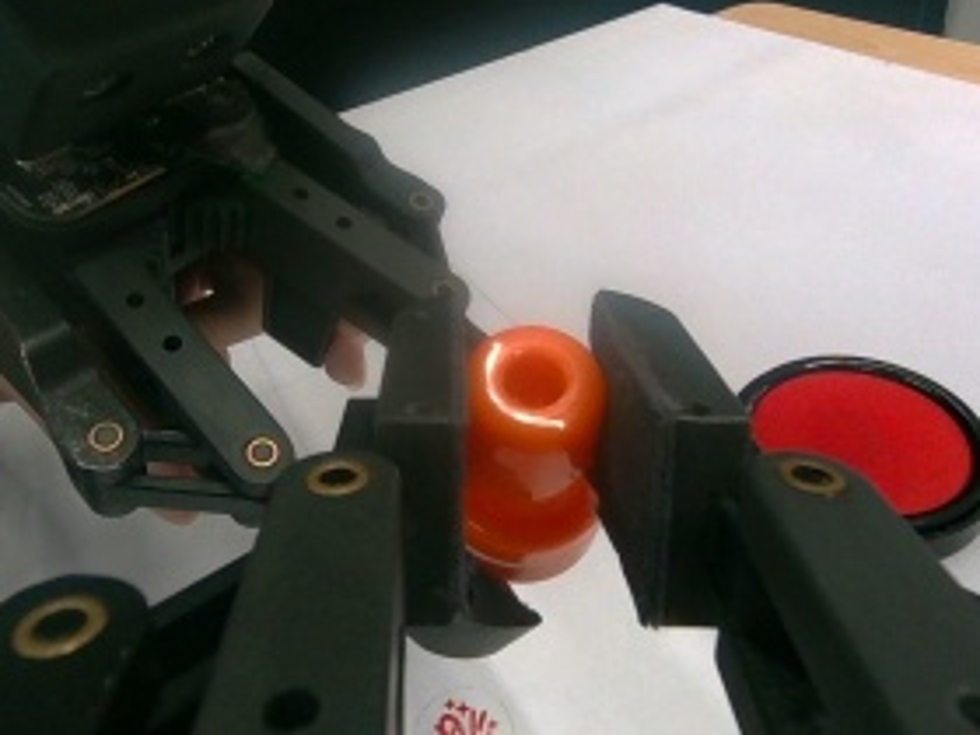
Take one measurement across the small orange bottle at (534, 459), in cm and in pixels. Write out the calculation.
Actual span ~ 3.2 cm
Opposite edges: (531, 580), (538, 328)
Span in pixels = sqrt((538 - 531)**2 + (580 - 328)**2) = 252 px
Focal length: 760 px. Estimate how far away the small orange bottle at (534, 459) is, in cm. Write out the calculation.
Depth = focal length * actual span / span in pixels = 760 * 3.2 / 252 = 9.7 cm
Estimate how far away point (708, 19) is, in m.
0.533
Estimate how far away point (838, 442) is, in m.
0.211
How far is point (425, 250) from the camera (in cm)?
15.2
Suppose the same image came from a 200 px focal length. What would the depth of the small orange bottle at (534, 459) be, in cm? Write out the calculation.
Depth = focal length * actual span / span in pixels = 200 * 3.2 / 252 = 2.5 cm
